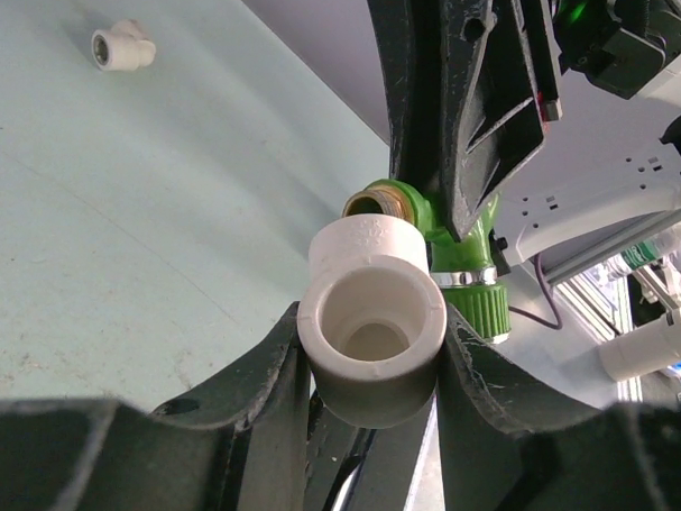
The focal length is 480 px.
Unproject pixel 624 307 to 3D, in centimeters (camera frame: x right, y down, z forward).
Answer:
(65.9, 12.0, 105.8)

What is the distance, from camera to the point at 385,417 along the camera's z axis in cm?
12.1

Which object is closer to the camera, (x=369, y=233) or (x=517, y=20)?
(x=369, y=233)

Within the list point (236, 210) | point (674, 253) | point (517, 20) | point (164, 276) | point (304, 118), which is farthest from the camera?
point (674, 253)

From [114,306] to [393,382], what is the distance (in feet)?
1.147

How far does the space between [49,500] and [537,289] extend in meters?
0.891

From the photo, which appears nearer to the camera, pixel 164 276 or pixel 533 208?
pixel 164 276

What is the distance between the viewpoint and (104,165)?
1.505 ft

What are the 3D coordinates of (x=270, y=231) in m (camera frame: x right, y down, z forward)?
(-0.074, -0.026, 0.535)

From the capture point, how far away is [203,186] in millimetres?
512

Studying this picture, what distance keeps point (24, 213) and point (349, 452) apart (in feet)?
1.109

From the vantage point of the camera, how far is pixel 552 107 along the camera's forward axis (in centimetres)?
21.3

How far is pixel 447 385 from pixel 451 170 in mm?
96

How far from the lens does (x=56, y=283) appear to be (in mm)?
384

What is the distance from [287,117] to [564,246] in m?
0.537

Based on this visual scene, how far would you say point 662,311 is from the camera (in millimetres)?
1286

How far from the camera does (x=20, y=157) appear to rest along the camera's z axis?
41.8 cm

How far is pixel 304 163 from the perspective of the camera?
2.060 feet

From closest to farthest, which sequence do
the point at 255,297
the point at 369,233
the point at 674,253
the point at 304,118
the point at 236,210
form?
the point at 369,233 → the point at 255,297 → the point at 236,210 → the point at 304,118 → the point at 674,253

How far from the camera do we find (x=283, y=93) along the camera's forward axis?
0.675 m

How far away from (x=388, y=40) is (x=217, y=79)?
17.89 inches

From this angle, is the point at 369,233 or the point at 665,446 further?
the point at 369,233

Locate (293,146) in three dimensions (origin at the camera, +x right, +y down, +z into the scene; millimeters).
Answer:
(-59, -140, 631)
